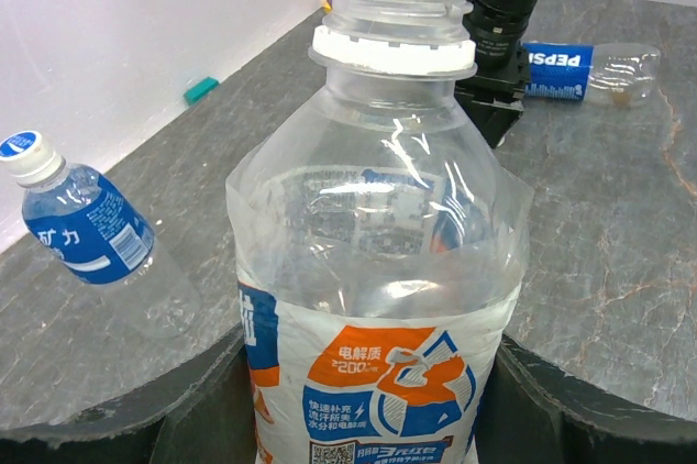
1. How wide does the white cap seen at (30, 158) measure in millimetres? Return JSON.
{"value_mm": 33}
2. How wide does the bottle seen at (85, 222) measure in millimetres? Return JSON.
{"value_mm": 64}
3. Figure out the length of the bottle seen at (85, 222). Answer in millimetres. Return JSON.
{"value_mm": 210}
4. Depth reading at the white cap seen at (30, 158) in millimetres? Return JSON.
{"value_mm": 298}
